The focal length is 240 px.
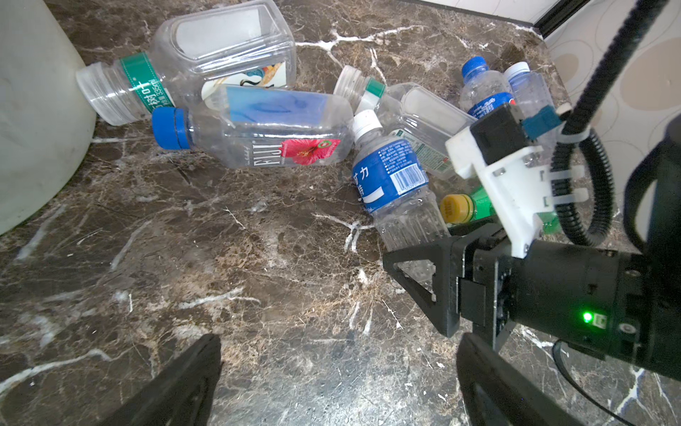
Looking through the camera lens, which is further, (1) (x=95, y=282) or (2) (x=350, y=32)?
(2) (x=350, y=32)

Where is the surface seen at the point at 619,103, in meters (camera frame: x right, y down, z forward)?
(0.544, -0.199, 0.459)

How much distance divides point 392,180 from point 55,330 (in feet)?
0.871

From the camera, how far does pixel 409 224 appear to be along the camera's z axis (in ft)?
0.711

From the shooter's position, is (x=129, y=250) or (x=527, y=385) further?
(x=129, y=250)

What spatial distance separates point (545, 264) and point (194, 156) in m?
0.279

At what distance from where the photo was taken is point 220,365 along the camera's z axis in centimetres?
9.7

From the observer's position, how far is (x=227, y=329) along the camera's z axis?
0.194 m

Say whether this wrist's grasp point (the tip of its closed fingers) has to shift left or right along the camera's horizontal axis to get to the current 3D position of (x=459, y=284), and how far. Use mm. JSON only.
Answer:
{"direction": "right", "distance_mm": 82}

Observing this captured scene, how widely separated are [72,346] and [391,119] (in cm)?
30.8

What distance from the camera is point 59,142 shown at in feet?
0.540

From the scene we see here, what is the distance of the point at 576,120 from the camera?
11.4 centimetres

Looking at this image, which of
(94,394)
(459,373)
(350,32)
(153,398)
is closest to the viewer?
(153,398)

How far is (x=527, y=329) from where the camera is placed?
29.3 cm

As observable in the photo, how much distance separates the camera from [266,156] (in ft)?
0.683

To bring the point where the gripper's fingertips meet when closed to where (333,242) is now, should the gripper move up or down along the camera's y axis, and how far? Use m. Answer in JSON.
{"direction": "up", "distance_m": 0.023}

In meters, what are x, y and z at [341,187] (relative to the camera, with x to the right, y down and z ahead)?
(0.004, -0.026, 0.259)

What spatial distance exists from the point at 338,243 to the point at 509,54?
0.476 m

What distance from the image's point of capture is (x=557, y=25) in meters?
0.512

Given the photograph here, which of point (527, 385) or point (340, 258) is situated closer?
point (527, 385)

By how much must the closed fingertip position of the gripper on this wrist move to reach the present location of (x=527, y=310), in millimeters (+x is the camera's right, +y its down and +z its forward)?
(119, 6, 54)

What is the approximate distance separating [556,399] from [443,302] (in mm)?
263

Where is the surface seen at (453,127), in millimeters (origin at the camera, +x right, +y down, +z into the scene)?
(120, -84, 248)

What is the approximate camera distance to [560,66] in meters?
0.529

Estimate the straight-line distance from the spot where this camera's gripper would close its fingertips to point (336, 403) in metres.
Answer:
0.152

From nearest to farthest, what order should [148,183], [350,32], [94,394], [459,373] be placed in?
[459,373] < [94,394] < [148,183] < [350,32]

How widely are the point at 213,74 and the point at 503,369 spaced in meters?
0.244
